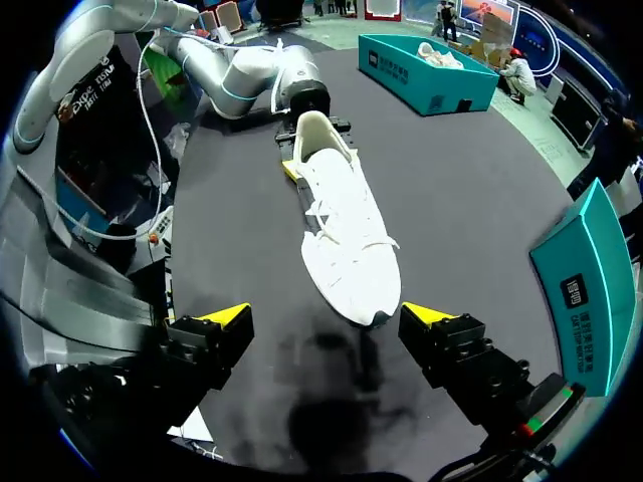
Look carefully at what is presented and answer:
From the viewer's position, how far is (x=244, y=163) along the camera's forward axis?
40.5cm

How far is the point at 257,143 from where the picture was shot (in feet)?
1.416

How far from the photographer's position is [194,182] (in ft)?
1.320

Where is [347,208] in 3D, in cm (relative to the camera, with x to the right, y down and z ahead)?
(2.3, -2.5, 23.2)

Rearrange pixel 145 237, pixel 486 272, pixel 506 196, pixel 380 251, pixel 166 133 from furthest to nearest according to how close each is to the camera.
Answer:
pixel 166 133
pixel 145 237
pixel 506 196
pixel 486 272
pixel 380 251

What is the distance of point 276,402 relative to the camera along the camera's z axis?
0.208m

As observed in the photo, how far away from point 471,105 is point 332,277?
609 mm

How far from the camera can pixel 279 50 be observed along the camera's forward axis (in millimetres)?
345

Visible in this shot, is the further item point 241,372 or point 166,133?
point 166,133

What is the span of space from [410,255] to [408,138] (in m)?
0.262

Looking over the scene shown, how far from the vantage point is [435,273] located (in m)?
0.267

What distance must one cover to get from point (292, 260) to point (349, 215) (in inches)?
4.54

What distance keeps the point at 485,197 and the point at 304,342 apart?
1.285ft

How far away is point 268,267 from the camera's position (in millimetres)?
297

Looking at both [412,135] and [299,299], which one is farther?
[412,135]

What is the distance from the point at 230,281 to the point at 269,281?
6.5 cm

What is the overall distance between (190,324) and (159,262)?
2.397 ft

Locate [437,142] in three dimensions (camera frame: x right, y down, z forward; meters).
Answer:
(0.241, -0.192, 0.386)

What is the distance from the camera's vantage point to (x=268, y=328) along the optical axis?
0.844ft

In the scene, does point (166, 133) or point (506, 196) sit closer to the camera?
point (506, 196)

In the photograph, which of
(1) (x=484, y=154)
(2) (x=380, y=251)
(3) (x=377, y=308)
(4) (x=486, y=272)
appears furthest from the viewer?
(1) (x=484, y=154)

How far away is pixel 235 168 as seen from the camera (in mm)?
402

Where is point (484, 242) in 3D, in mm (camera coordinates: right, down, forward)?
(258, 19, 276)
